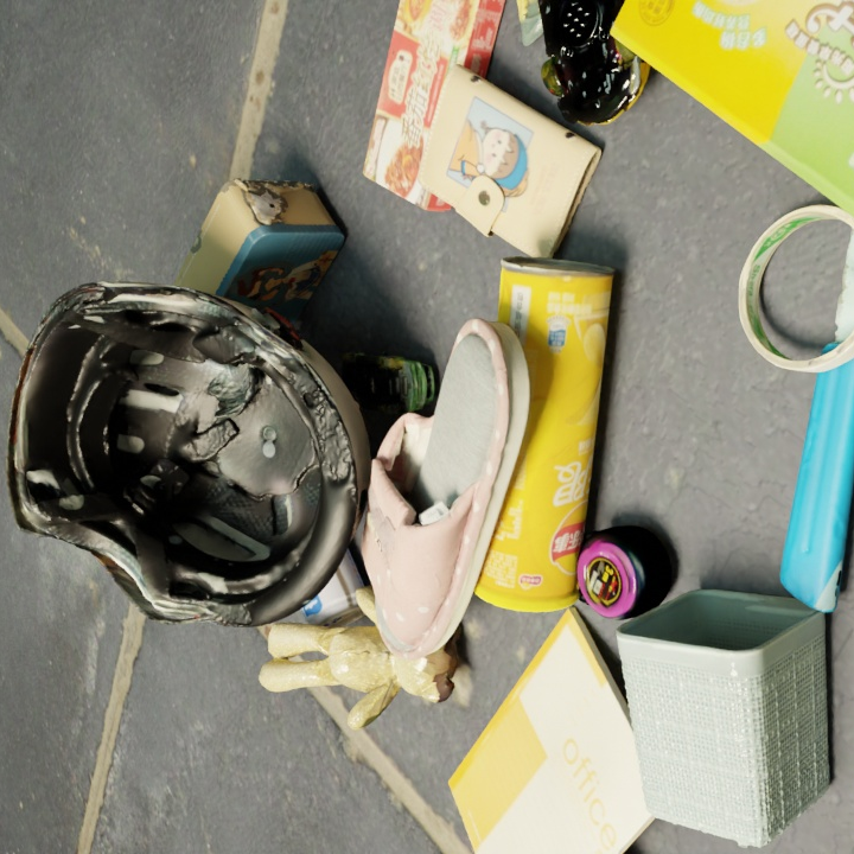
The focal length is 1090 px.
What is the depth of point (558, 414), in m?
0.643
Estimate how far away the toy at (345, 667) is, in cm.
80.6
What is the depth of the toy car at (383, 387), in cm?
79.9
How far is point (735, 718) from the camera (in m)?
0.554
